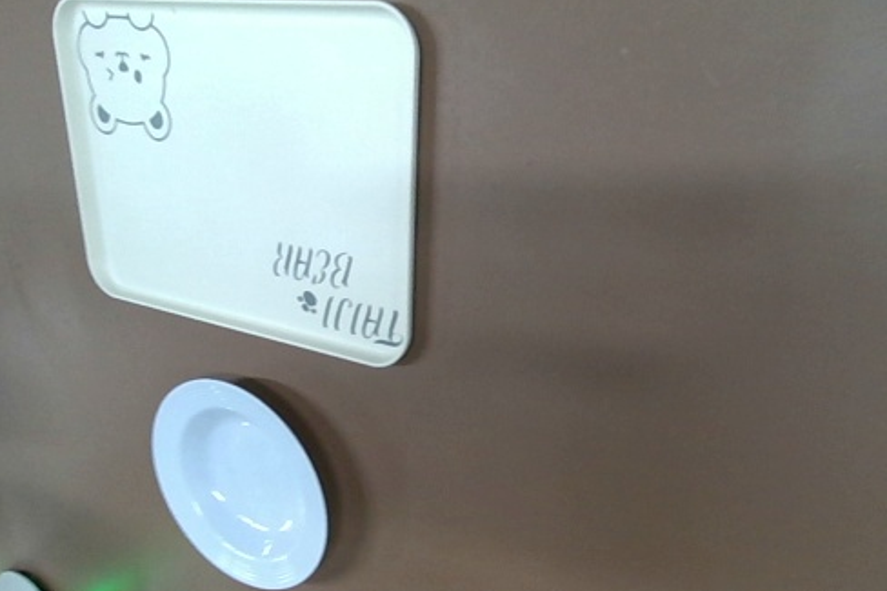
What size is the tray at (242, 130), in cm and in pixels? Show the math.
True size ~ 26.9 cm
Opposite edges: (231, 327), (236, 0)
Size in the image = sqrt((236 - 231)**2 + (327 - 0)**2) = 327 px
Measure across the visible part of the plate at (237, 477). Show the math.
True size ~ 21.8 cm
Opposite edges: (189, 383), (290, 586)
Size in the image = sqrt((290 - 189)**2 + (586 - 383)**2) = 227 px
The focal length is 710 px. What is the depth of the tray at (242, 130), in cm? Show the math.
Depth = focal length * true size / size in the image = 710 * 26.9 / 327 = 58.4 cm
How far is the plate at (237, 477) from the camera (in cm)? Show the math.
Depth = focal length * true size / size in the image = 710 * 21.8 / 227 = 68.2 cm
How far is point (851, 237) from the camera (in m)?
0.399
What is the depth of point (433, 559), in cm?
62.7
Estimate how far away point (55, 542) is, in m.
0.938
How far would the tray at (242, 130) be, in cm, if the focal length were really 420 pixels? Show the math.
Depth = focal length * true size / size in the image = 420 * 26.9 / 327 = 34.6 cm
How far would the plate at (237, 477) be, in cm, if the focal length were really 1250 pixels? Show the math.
Depth = focal length * true size / size in the image = 1250 * 21.8 / 227 = 120.0 cm
